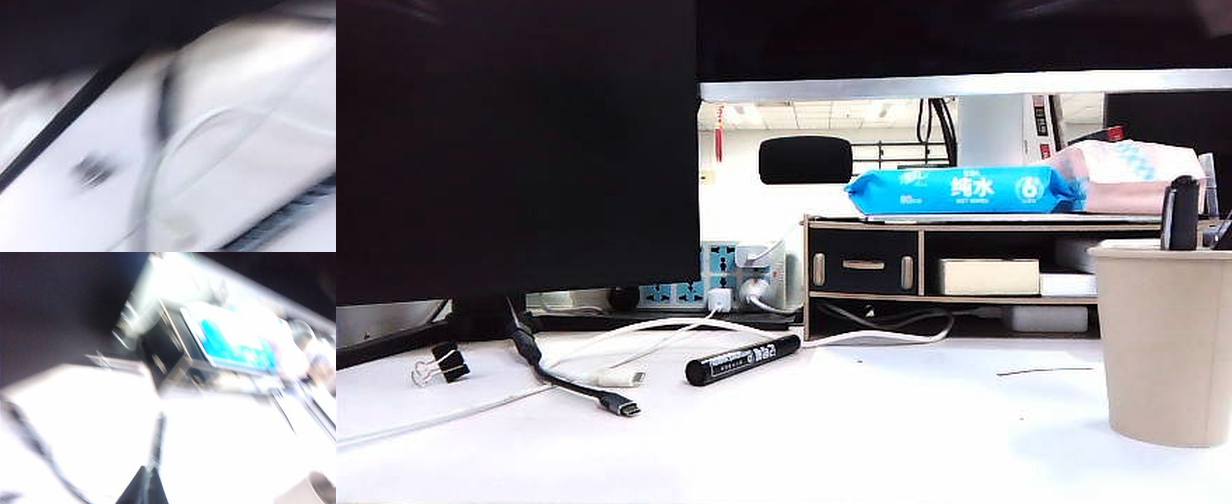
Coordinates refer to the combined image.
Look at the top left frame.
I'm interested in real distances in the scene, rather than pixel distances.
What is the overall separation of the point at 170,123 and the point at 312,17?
0.167 metres

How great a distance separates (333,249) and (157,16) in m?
0.267

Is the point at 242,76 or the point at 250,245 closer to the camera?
the point at 250,245

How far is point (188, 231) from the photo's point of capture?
436 millimetres

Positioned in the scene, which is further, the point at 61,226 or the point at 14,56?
the point at 14,56

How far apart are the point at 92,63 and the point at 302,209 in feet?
0.901

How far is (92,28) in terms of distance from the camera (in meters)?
0.544

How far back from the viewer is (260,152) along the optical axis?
452 millimetres

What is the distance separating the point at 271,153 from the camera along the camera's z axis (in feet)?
1.461

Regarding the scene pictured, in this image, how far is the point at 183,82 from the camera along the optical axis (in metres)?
0.575

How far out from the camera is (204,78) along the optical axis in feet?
1.845

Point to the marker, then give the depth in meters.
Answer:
(299,206), 0.394 meters

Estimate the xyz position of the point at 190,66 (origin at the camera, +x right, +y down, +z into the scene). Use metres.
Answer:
(0.022, -0.060, 0.588)

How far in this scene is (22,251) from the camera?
20.64 inches

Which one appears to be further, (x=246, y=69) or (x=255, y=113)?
(x=246, y=69)

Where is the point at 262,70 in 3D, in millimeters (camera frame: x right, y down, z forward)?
(86, -51, 522)

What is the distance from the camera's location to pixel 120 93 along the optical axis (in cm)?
62.1

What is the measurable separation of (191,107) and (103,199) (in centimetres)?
11.3
